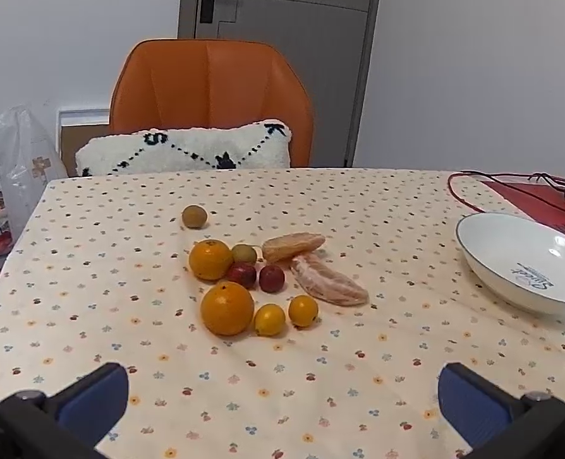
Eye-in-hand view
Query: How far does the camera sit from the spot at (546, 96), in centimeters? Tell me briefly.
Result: Seen from the camera, the spot at (546, 96) lies at a depth of 115.8 centimeters.
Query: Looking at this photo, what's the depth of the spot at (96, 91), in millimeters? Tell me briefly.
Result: The estimated depth of the spot at (96, 91) from the camera is 1816 millimeters.
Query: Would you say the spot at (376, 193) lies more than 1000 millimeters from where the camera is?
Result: no
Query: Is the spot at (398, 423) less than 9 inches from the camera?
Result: no
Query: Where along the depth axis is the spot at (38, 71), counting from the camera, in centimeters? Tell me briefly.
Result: Relative to the camera, the spot at (38, 71) sits at a depth of 168.8 centimeters.
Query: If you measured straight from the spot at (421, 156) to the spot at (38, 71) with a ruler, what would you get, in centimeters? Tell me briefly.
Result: The distance separating the spot at (421, 156) and the spot at (38, 71) is roughly 160.5 centimeters.
